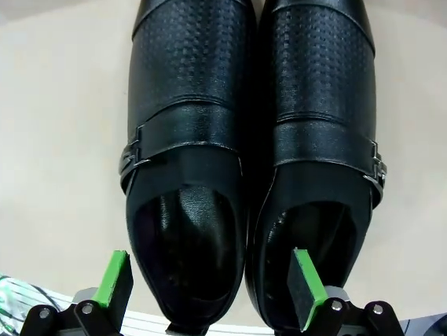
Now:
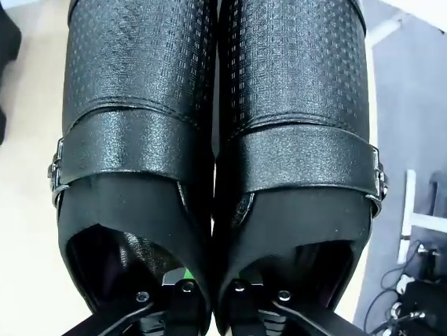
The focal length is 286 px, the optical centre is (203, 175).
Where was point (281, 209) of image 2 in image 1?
moved
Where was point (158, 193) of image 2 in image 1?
moved
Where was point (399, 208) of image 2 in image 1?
out of view
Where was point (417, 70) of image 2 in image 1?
out of view
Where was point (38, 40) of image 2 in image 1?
out of view
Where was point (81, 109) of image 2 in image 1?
moved
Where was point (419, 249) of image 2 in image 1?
out of view
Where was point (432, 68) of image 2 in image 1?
out of view
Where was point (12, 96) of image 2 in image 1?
out of view
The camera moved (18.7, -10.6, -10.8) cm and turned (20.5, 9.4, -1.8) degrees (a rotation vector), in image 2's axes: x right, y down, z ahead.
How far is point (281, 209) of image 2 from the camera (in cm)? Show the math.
In image 1: it moved, so can't triangulate
Depth ≈ 10.1 cm
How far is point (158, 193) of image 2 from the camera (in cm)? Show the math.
In image 1: it moved, so can't triangulate
Depth ≈ 10.4 cm
